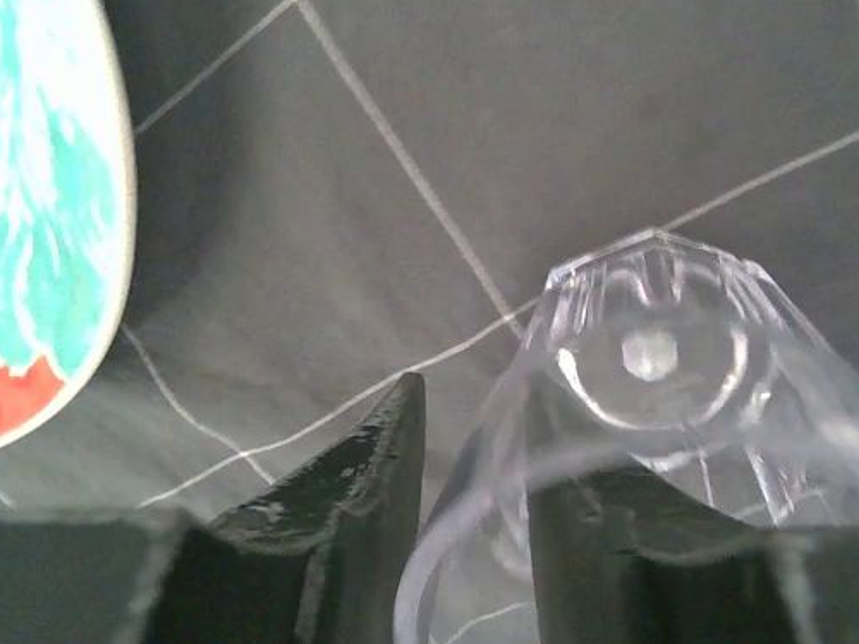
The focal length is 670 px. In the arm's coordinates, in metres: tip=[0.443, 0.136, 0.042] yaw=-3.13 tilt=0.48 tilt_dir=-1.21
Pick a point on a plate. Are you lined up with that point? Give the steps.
Plate: at (31, 174)
Going straight down, the gripper lands at: (491, 331)
Offset right in the picture ≈ -0.108 m
Offset up in the picture ≈ 0.041 m
Picture right, in the arm's axes = (cos(yaw), sin(yaw)) = (cos(-3.13), sin(-3.13)) = (-1.000, -0.012)
Picture up, in the arm's axes = (-sin(yaw), cos(yaw)) = (0.012, -1.000)
Move = offset right × picture right + offset up × picture up = -0.108 × (-1.000, -0.012) + 0.041 × (0.012, -1.000) = (0.108, -0.040) m
Goal = tip + move = (0.443, 0.136) + (0.108, -0.040) = (0.551, 0.096) m
Length of the move = √(0.108² + (-0.040)²) = 0.115 m
Lined up (within 0.02 m)? 0.115 ≥ 0.02, so no
